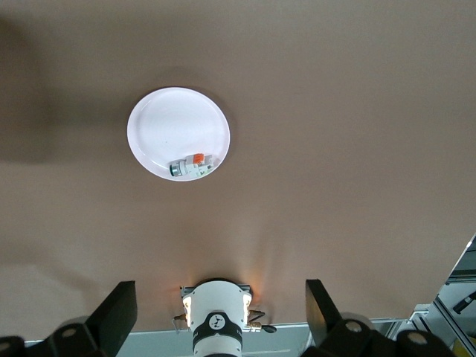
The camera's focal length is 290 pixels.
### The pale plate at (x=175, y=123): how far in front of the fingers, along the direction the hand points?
37.5 centimeters.

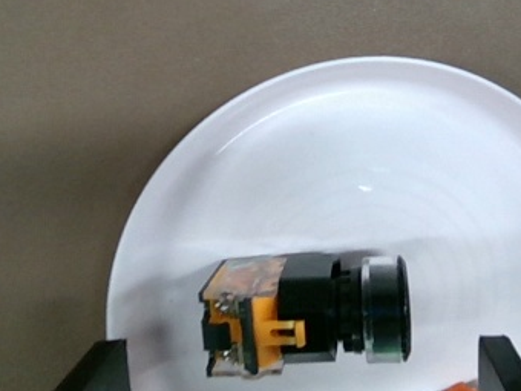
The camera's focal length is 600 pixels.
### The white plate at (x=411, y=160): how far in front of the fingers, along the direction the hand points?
6.0 centimeters.

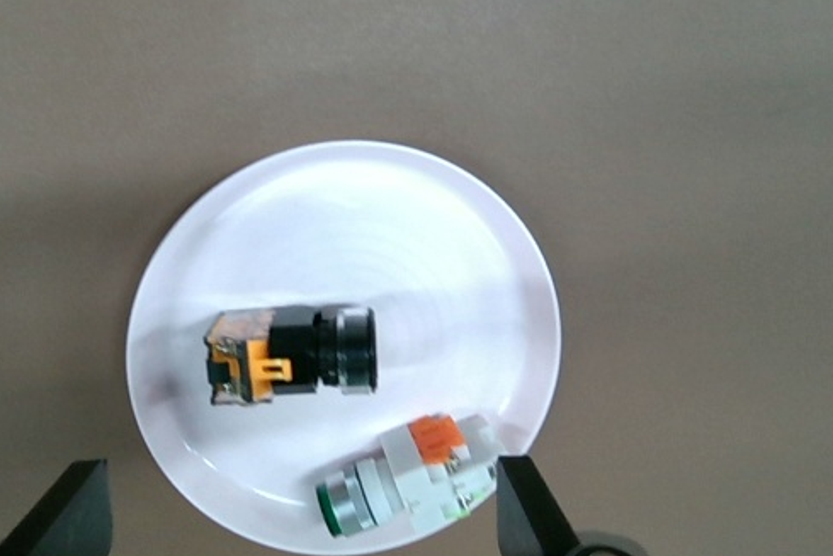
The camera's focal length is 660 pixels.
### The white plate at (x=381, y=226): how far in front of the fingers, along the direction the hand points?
12.5 centimeters.

